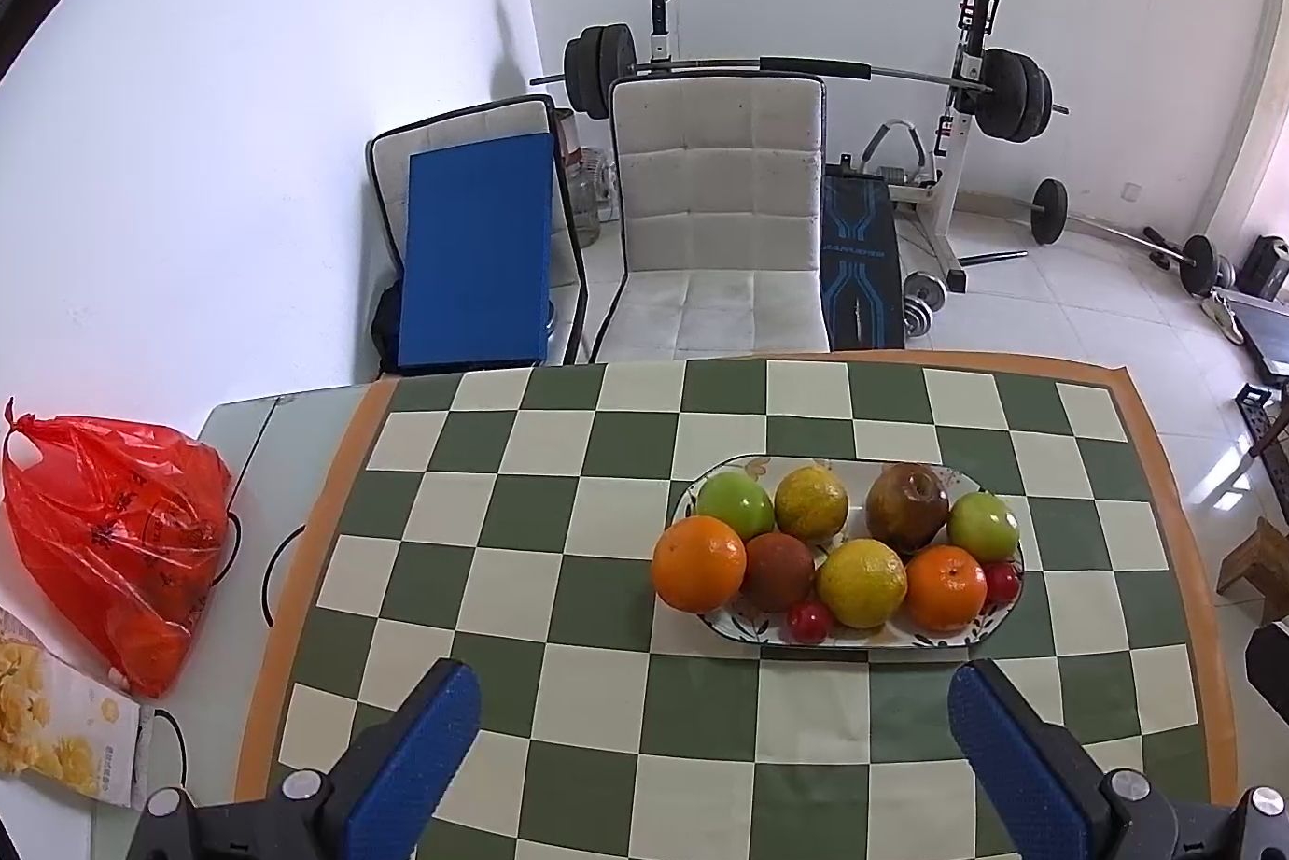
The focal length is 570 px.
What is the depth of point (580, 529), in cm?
45.4
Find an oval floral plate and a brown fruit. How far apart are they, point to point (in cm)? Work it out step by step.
Oval floral plate: at (741, 621), depth: about 39.3 cm
Brown fruit: at (777, 579), depth: about 36.7 cm
Offset in the image plane: about 4.0 cm
Depth offset = 39.3 - 36.7 = 2.6 cm
Total distance = sqrt(offset in the image plane^2 + depth offset^2) = sqrt(4.0^2 + 2.6^2) = 4.8 cm
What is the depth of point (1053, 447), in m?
0.48
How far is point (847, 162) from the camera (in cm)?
182.6
